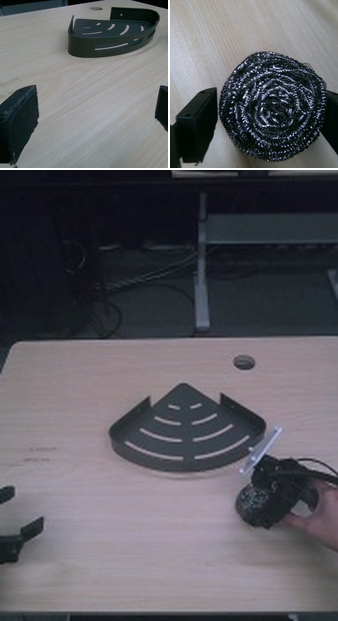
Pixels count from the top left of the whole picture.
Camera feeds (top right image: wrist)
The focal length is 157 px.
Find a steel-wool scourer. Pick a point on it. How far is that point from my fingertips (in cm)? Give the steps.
Where the fingertips would meet: pixel (263, 95), depth ≈ 11.2 cm
Steel-wool scourer: pixel (273, 108), depth ≈ 6.5 cm
Ahead = object depth − fingertip depth = 6.5 − 11.2 = -4.7 cm
Right of the fingertips ≈ 0.1 cm
Down from the fingertips ≈ 0.3 cm
Total distance = √(ahead² + right² + down²) = √((-4.7)² + 0.1² + 0.3²) = 4.7 cm
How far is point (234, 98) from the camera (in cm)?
7.2
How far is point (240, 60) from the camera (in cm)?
11.7
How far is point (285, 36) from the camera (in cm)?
11.7
